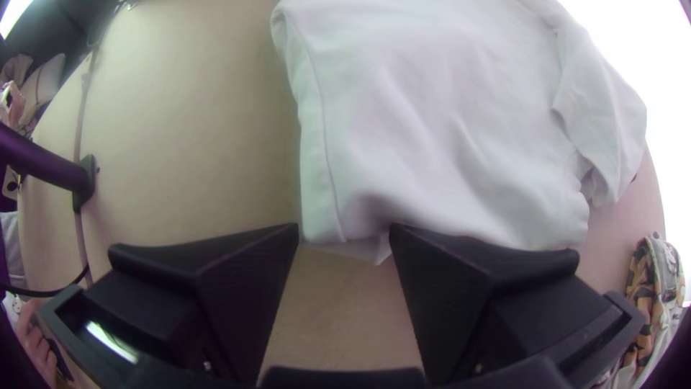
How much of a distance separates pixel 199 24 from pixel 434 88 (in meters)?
0.23

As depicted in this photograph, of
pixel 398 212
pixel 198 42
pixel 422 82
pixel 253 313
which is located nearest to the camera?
pixel 253 313

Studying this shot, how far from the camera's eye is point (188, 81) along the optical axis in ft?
0.55

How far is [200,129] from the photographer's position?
0.508ft

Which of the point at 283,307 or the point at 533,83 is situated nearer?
the point at 283,307

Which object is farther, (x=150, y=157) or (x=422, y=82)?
(x=150, y=157)

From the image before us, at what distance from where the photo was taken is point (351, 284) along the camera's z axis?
128mm

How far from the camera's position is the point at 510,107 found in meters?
0.15

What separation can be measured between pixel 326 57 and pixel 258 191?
86mm

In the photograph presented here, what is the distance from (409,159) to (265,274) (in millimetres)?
74

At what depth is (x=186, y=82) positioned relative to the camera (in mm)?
168

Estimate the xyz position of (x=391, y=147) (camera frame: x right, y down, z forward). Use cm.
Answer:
(1.9, -0.8, 10.5)

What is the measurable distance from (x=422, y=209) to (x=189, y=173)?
147 mm

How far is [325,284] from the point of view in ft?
0.42

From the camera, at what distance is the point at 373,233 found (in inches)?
4.10

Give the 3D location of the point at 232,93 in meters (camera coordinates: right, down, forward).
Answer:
(-0.083, -0.053, 0.163)

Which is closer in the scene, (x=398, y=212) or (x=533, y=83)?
(x=398, y=212)

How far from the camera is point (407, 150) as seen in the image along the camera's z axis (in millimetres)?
108

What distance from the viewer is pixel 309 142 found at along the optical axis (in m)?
0.11

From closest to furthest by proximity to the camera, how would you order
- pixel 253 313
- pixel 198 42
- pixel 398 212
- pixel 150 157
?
pixel 253 313 → pixel 398 212 → pixel 150 157 → pixel 198 42

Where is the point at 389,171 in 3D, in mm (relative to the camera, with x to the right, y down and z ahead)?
(18, 3, 100)

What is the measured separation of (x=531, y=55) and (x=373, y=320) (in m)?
0.28

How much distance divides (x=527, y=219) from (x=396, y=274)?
0.08 m
